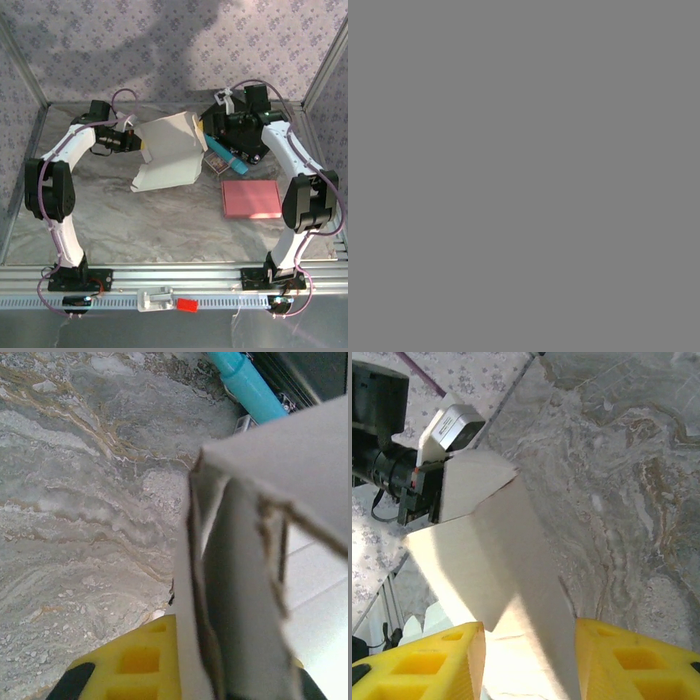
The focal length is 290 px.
The distance between the lens and the spot at x=84, y=518 is 0.214 metres.
The direct distance between the spot at x=84, y=518 and the spot at x=94, y=418 works out to 0.080 metres.
The spot at x=258, y=388 has a depth from the camera of 0.299 metres.
Comparing the spot at x=42, y=487 with the spot at x=256, y=371, the object at greater depth is the spot at x=256, y=371.
Between the spot at x=94, y=418 and the spot at x=14, y=378, the one that lies farther from the camera is the spot at x=94, y=418.
